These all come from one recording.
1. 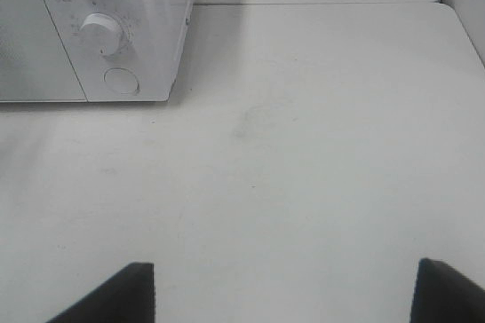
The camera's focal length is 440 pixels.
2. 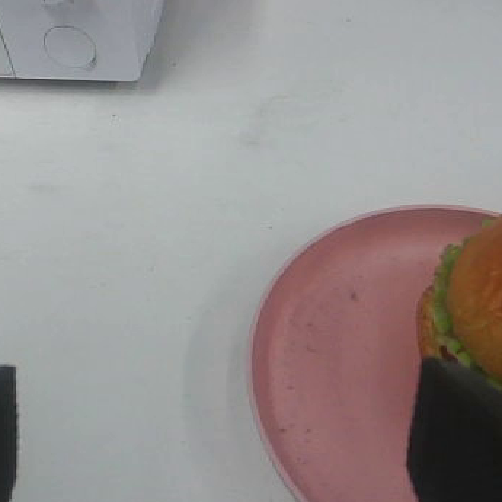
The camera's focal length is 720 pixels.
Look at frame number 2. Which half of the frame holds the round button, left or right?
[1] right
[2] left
2

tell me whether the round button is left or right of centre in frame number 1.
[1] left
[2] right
1

